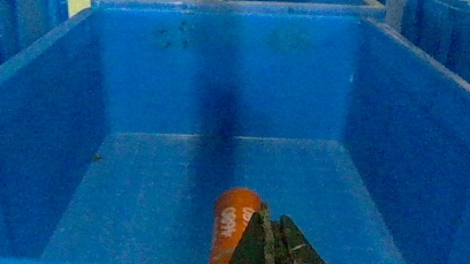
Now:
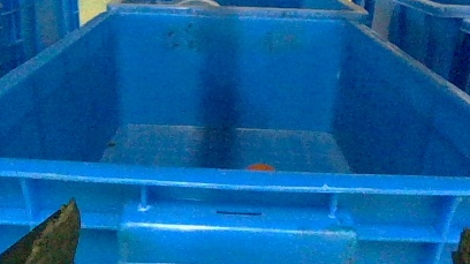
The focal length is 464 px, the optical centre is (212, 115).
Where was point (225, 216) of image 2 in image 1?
out of view
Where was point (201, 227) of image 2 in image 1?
out of view
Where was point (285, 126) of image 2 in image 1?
[291, 134]
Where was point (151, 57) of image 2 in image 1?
[141, 58]
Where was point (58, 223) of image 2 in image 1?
on the gripper
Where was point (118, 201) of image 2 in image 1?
out of view
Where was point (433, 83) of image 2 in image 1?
out of view
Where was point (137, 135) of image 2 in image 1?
[127, 146]
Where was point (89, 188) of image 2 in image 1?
out of view
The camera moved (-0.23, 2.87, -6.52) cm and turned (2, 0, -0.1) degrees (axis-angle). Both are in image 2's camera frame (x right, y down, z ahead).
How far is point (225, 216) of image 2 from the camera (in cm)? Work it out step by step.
Same point in image 1: out of view, so can't triangulate
Estimated depth ≈ 19.9 cm
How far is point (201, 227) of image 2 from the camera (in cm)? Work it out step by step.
Same point in image 1: out of view, so can't triangulate
Estimated depth ≈ 19.6 cm
